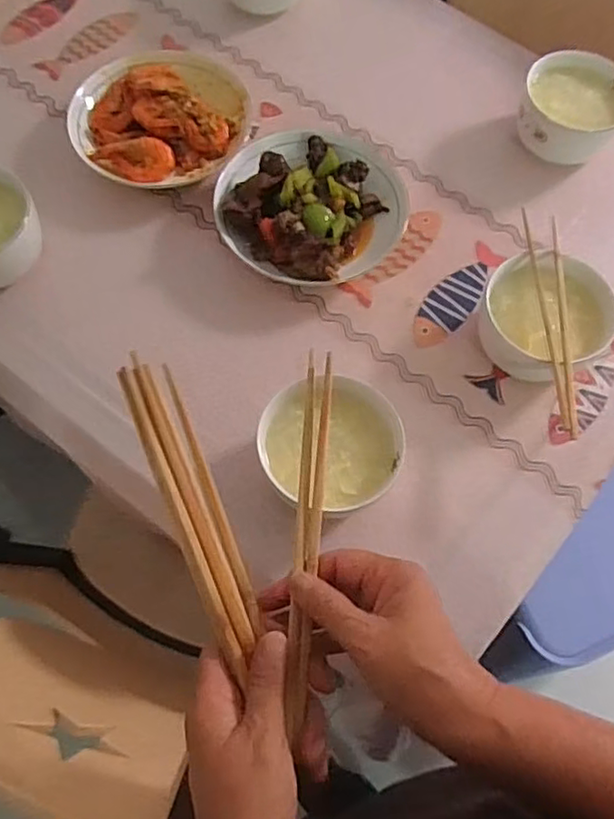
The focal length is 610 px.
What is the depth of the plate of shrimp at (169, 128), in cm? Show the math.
Opposite edges: (65, 120), (250, 120)
Physical span ≈ 21.5 cm
Apparent span = 250 − 65 = 185 px
Distance from the camera = focal length × physical span ÷ apparent span = 610 × 21.5 ÷ 185 = 70.9 cm
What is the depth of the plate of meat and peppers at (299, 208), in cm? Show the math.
Opposite edges: (212, 205), (409, 205)
Physical span ≈ 21.5 cm
Apparent span = 409 − 212 = 197 px
Distance from the camera = focal length × physical span ÷ apparent span = 610 × 21.5 ÷ 197 = 66.6 cm
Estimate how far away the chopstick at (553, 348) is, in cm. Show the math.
Opposite edges: (524, 209), (564, 431)
Physical span ≈ 21.0 cm
Apparent span = √((564 − 524)² + (431 − 209)²) = 226 px
Distance from the camera = focal length × physical span ÷ apparent span = 610 × 21.0 ÷ 226 = 56.7 cm
